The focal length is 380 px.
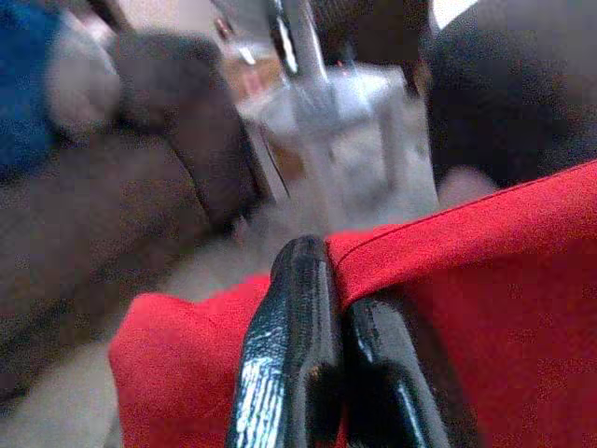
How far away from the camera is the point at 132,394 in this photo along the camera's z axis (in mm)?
94

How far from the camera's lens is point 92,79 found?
0.858 m

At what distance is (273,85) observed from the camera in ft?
3.776

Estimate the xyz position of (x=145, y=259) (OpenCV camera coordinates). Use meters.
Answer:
(-0.401, 0.092, 0.983)

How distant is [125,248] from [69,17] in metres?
0.575

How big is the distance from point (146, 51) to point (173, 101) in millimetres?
148

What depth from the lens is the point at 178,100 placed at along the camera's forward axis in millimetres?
875

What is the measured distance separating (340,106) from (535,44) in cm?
40.1

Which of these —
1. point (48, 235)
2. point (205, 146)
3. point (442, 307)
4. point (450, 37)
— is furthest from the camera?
point (205, 146)

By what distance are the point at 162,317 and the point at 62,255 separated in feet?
2.892

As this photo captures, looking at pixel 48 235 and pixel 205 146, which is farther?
pixel 205 146

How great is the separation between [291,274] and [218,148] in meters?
0.986

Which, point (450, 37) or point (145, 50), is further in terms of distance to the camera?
point (145, 50)

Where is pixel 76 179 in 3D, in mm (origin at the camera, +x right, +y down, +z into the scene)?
(-499, -99, 842)

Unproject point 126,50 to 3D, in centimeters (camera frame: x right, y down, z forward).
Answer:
(-43.1, -43.5, 93.9)

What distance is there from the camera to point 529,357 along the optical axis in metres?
0.089

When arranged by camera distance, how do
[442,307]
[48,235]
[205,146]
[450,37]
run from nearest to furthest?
1. [442,307]
2. [450,37]
3. [48,235]
4. [205,146]

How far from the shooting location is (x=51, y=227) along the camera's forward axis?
32.33 inches

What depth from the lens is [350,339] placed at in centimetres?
6.3

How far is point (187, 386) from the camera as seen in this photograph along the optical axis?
0.287 feet

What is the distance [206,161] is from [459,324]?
97.6 cm

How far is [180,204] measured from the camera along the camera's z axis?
990 millimetres

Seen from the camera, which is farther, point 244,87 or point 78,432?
point 244,87
